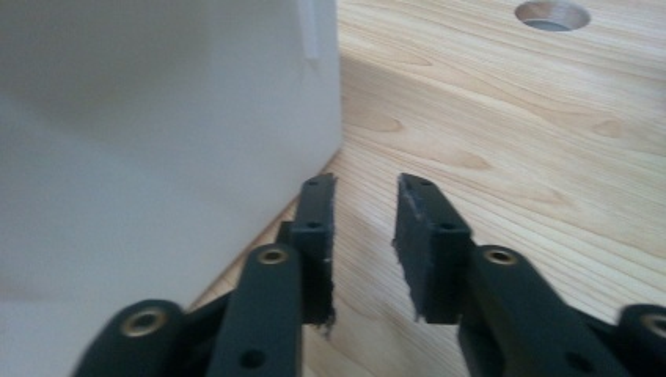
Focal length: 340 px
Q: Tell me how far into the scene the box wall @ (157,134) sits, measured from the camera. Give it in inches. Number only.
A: 4
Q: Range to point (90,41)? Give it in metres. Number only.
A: 0.07
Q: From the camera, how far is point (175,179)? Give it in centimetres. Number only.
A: 10
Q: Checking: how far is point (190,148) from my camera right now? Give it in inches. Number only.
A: 4
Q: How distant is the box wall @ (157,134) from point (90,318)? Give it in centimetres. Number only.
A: 5
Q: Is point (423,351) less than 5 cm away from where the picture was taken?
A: No
